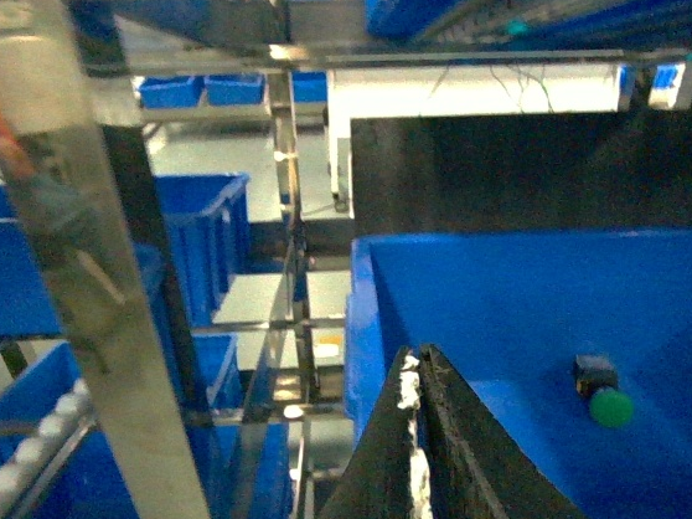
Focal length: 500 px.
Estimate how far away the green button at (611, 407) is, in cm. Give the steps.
True size ≈ 3.5 cm
Endpoints: (611, 389), (611, 427)
Size in the image = 427 - 389 = 38 px
Distance = focal length * true size / size in the image = 500 * 3.5 / 38 = 46.1 cm
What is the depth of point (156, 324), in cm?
20.7
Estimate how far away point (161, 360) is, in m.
0.208
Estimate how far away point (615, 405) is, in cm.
45.3
